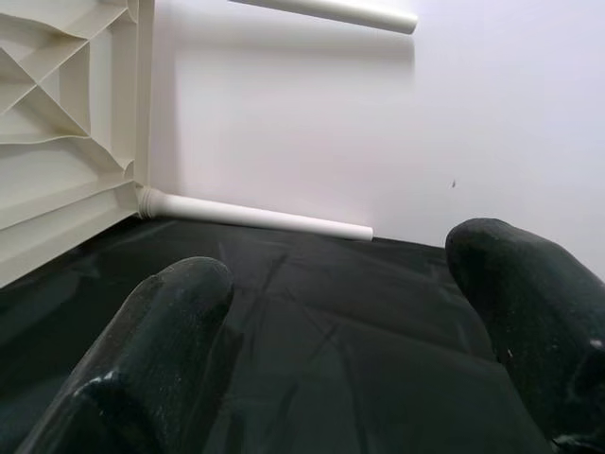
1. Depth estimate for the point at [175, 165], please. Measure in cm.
64.5 centimetres.
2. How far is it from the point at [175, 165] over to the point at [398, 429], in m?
Roughly 0.546 metres in a straight line.
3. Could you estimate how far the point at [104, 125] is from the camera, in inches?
It's 17.9 inches away.
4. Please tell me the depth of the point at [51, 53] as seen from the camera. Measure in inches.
Roughly 13.5 inches from the viewpoint.
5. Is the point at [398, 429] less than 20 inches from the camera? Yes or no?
yes
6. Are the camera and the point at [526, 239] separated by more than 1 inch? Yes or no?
yes
